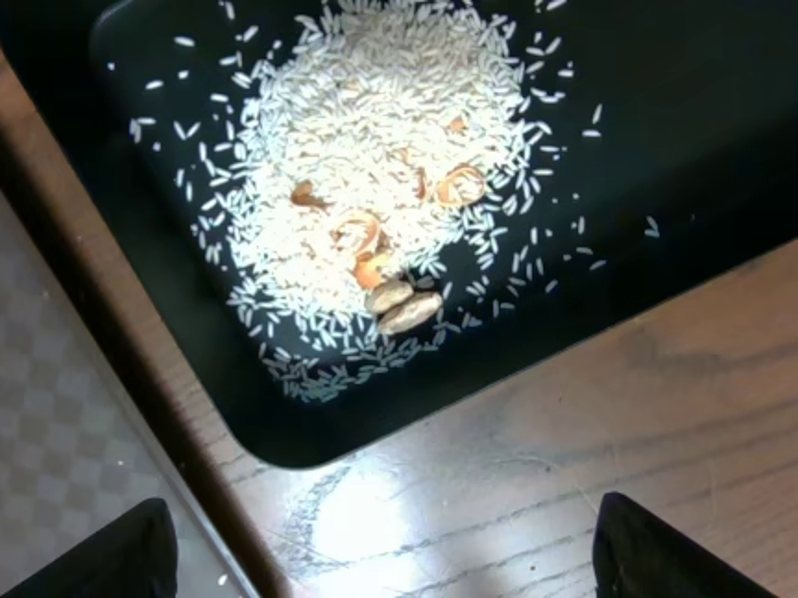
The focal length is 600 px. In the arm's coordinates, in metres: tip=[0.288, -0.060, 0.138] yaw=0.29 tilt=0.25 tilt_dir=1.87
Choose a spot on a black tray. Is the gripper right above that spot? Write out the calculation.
Black tray: pixel (754, 144)
Spot straight below the gripper: (375, 349)
Gap right in the image ≈ 0.140 m
Gap up in the image ≈ 0.080 m
Image right, in the arm's axes = (cos(yaw), sin(yaw)) = (cos(0.29), sin(0.29)) = (0.958, 0.286)
Image up, in the arm's axes = (-sin(yaw), cos(yaw)) = (-0.286, 0.958)
Move = gap right * image right + gap up * image up = 0.140 * (0.958, 0.286) + 0.080 * (-0.286, 0.958) = (0.111, 0.117) m
New position = tip + move = (0.288, -0.060) + (0.111, 0.117) = (0.399, 0.057) m
Length of the move = sqrt(0.111^2 + 0.117^2) = 0.161 m
Lined up (within 0.02 m)? 0.161 >= 0.02, so no
